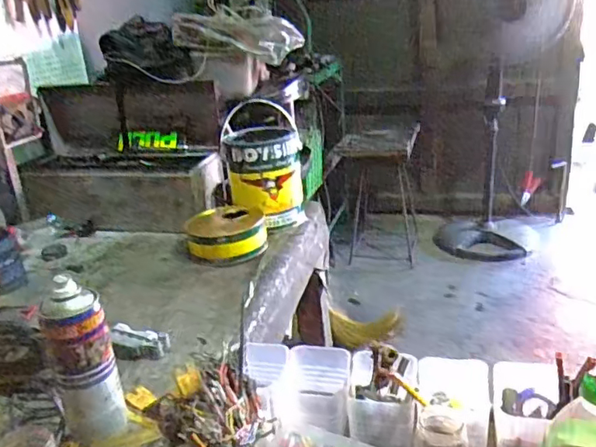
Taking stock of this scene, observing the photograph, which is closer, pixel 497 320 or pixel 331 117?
pixel 497 320

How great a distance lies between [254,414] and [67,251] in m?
0.695

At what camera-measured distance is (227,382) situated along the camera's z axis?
0.691 m

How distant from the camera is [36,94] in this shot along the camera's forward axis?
4.603 ft

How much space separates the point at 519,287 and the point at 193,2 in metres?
1.675

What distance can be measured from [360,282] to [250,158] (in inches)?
43.05

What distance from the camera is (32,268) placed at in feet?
3.585

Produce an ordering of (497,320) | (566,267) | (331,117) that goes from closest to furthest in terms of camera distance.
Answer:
(497,320) → (566,267) → (331,117)

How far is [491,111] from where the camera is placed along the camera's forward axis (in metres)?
2.220

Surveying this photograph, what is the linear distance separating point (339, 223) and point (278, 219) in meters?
1.251

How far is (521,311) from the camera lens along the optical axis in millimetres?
1861

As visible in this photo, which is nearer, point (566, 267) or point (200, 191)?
point (200, 191)

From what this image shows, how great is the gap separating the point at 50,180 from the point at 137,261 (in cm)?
31.8

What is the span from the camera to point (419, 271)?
2.189m

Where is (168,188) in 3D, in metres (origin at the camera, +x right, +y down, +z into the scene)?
(-0.301, -0.082, 1.281)

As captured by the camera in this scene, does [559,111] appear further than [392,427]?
Yes

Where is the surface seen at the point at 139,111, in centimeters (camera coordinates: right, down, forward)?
(-40.7, -28.8, 141.9)

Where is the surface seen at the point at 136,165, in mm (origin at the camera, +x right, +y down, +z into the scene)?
(-405, -145, 1387)

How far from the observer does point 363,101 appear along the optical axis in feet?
8.224

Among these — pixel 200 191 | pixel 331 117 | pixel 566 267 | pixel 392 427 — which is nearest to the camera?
pixel 392 427

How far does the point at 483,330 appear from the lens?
1763mm

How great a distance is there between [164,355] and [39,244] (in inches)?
23.50

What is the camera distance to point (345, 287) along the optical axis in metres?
2.107
